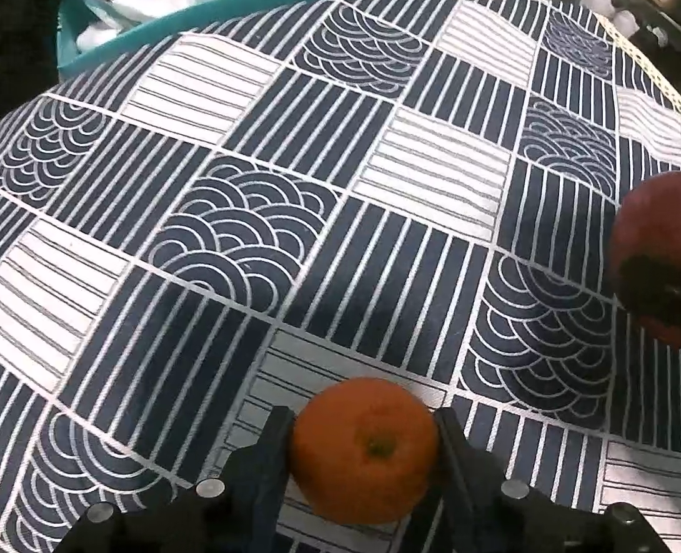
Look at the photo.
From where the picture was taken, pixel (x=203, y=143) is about 18.8 centimetres away.
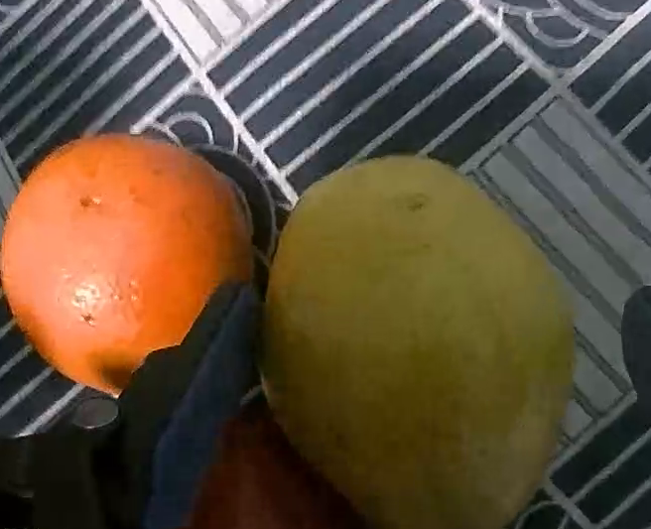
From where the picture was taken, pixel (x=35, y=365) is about 18.2 centimetres away.
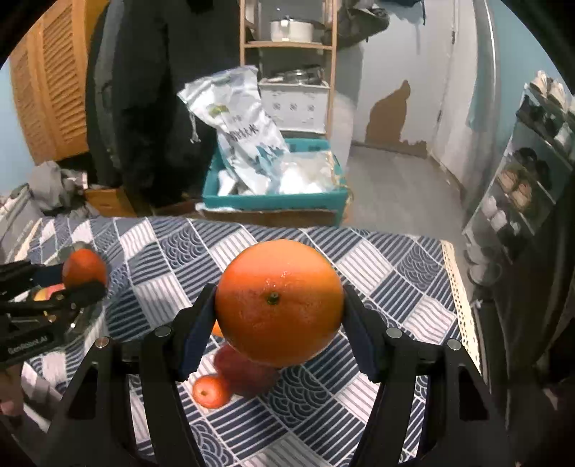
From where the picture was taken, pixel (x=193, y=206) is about 82.4 centimetres away.
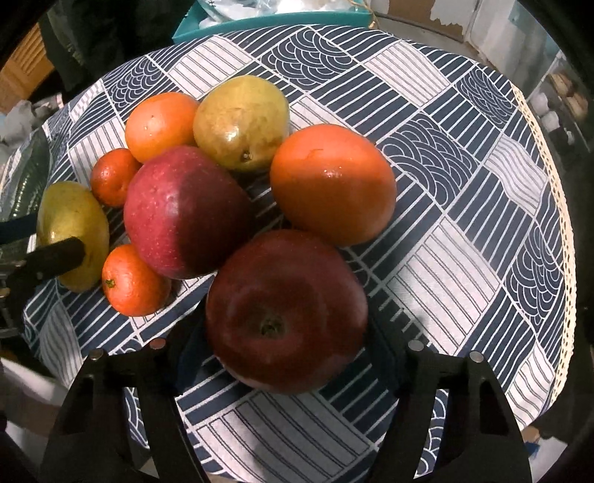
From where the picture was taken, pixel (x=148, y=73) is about 18.4 centimetres away.
